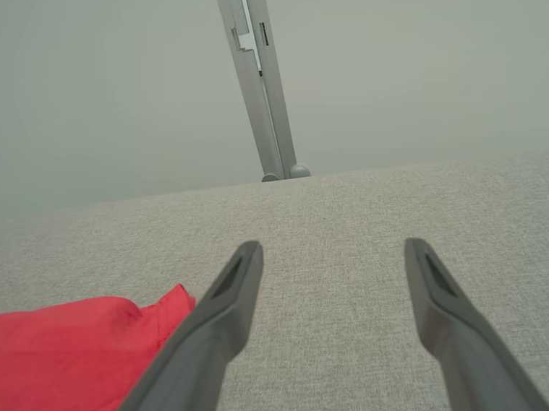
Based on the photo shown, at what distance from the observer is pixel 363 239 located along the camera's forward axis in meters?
0.28

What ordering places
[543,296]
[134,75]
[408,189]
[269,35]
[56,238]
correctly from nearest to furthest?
[543,296] → [408,189] → [56,238] → [269,35] → [134,75]

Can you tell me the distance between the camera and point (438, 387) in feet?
0.54

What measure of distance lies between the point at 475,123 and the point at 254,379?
0.63m

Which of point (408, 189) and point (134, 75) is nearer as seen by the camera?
point (408, 189)

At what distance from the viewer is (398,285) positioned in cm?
22.5

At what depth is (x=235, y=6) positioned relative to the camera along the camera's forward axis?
591 mm

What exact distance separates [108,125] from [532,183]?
0.70m

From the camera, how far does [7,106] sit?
73.4 cm

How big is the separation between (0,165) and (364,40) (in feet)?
2.53

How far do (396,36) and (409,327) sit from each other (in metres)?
0.53

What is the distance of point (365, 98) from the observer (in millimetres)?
638

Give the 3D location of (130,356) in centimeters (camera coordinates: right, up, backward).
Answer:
(-7.5, -8.0, -19.4)

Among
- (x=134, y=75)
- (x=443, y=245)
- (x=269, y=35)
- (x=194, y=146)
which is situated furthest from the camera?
(x=194, y=146)

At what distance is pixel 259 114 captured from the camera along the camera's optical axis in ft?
2.22

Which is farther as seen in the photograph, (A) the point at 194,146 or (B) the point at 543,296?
(A) the point at 194,146

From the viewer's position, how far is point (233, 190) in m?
0.42

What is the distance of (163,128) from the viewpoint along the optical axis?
71.2 cm

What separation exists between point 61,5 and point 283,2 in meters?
0.36

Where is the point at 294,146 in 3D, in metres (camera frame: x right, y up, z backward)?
(0.041, 0.116, -0.710)

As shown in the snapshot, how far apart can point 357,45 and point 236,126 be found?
260 millimetres

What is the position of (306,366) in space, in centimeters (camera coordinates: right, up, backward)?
(1.8, -8.9, -19.2)

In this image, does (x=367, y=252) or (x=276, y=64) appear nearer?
(x=367, y=252)
